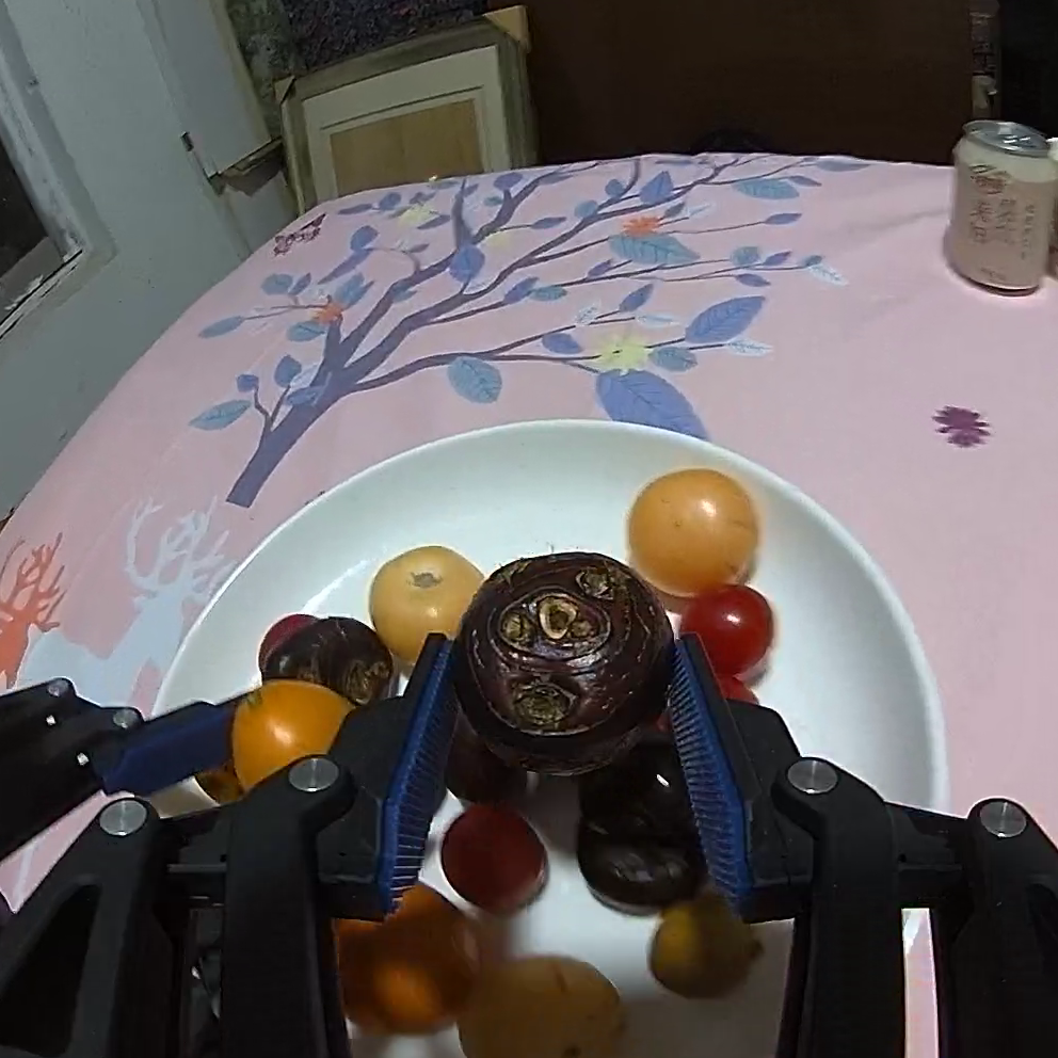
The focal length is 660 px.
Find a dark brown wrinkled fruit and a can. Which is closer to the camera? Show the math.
Dark brown wrinkled fruit: pixel (563, 642), depth ≈ 11.2 cm
Can: pixel (1002, 165), depth ≈ 26.4 cm
Comparison: 11.2 < 26.4
Closer: dark brown wrinkled fruit
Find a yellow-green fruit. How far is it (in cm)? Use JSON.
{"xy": [706, 950], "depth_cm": 12.7}
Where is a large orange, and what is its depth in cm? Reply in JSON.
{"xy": [410, 970], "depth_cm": 12.4}
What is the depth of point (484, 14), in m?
1.046
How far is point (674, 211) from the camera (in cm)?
43.2
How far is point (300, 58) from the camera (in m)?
1.329
